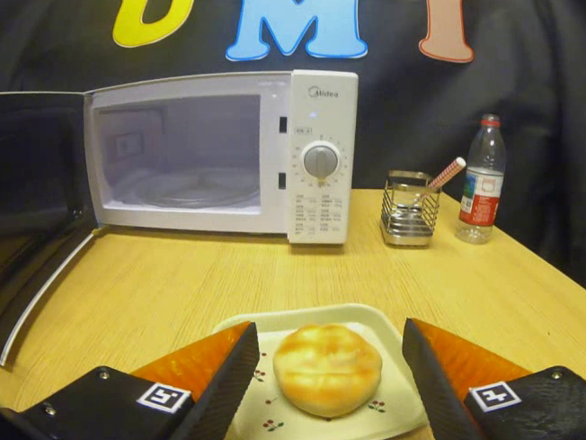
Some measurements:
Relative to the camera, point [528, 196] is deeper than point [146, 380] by 474 mm.
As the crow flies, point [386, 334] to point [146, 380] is 183 mm.
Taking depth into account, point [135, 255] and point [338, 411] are 320 mm apart.
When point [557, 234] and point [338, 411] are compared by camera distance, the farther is point [557, 234].
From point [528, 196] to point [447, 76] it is 394 mm.
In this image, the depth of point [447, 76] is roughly 539 mm.
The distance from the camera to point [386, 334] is 208 mm.
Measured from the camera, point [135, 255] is 344 mm away.
